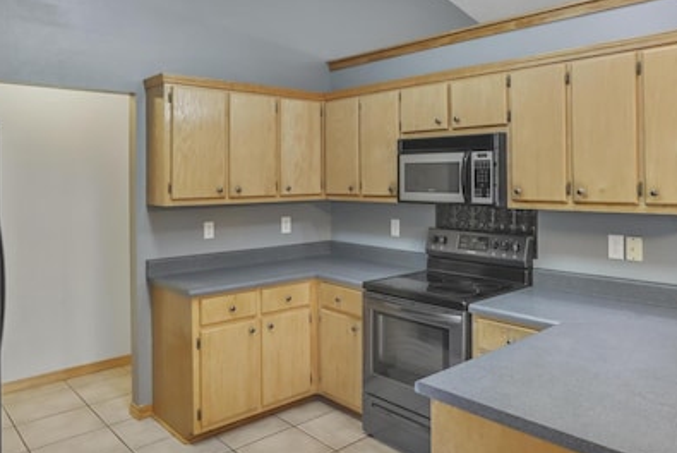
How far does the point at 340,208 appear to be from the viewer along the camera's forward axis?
4.43 metres

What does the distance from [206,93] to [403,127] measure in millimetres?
1244

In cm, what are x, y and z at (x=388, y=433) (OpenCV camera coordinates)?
(29, 115, 318)

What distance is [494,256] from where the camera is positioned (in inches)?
125

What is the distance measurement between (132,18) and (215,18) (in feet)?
1.81

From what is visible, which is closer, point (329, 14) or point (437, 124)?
point (437, 124)

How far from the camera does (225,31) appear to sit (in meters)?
3.89

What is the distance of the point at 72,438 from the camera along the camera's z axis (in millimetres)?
3491

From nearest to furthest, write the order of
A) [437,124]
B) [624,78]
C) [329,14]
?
[624,78] < [437,124] < [329,14]

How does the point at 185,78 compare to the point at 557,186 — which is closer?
the point at 557,186

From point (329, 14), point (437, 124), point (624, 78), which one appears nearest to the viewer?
point (624, 78)

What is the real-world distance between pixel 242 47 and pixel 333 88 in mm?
806

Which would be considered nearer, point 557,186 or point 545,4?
point 557,186

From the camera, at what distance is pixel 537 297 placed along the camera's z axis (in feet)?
9.16

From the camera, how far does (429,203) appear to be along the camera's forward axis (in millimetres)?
3406

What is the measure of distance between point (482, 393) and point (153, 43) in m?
3.06

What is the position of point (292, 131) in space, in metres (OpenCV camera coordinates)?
(-0.32, -0.67, 3.92)

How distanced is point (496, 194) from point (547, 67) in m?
0.70

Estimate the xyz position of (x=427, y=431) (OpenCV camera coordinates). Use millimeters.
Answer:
(474, 1066, 2954)

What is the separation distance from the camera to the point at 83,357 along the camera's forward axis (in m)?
4.53

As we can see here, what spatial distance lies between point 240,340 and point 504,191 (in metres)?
1.77

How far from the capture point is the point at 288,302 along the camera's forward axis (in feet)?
11.8

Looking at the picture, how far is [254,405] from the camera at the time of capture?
352 centimetres
